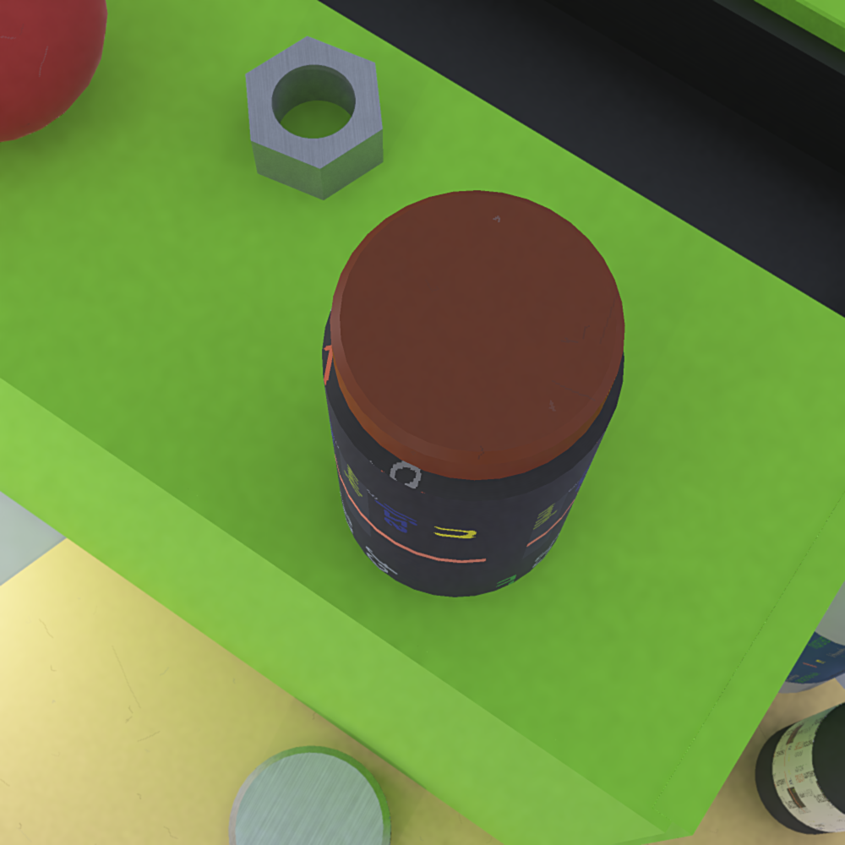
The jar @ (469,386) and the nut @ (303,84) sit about 18.6 cm from each other.
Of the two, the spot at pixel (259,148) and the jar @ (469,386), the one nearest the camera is the jar @ (469,386).
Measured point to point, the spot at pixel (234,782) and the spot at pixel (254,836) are 4.9 cm apart.
